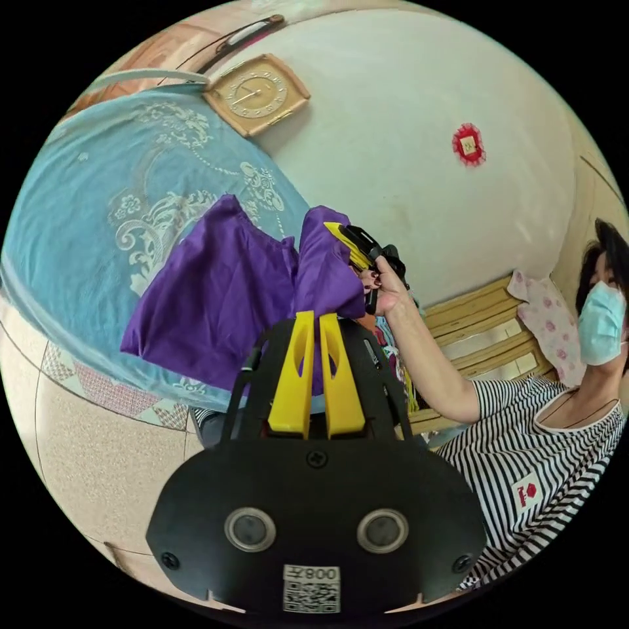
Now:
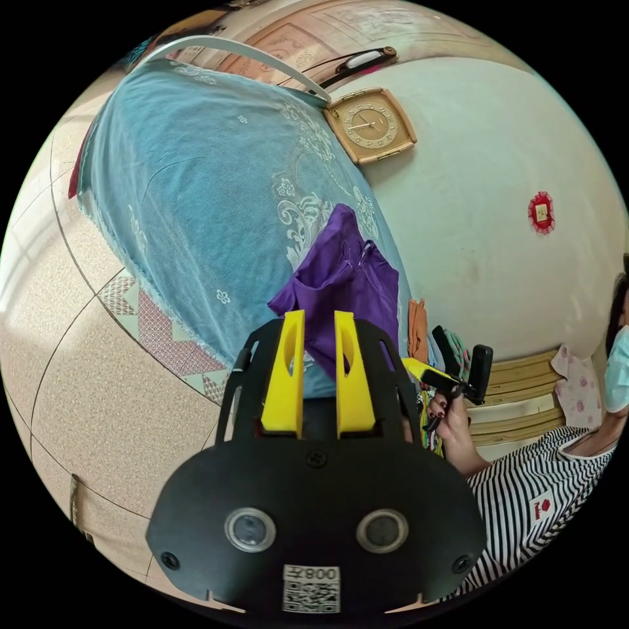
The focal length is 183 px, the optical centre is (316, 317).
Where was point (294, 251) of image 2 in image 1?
[140, 276]
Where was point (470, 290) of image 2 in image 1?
[403, 237]
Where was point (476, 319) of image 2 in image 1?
[417, 264]
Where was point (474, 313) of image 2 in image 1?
[414, 258]
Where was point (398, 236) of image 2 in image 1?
[313, 199]
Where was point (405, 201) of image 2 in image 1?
[311, 161]
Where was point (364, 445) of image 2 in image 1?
on the gripper
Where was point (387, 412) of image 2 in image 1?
on the gripper
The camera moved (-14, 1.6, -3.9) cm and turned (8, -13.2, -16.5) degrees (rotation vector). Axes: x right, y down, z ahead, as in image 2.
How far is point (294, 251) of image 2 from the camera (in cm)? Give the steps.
Same point in image 1: (140, 276)
Lens distortion: too large to triangulate
Estimated depth ≈ 27.8 cm
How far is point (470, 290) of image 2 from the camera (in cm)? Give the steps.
Same point in image 1: (403, 237)
Lens distortion: too large to triangulate
Estimated depth ≈ 105.6 cm
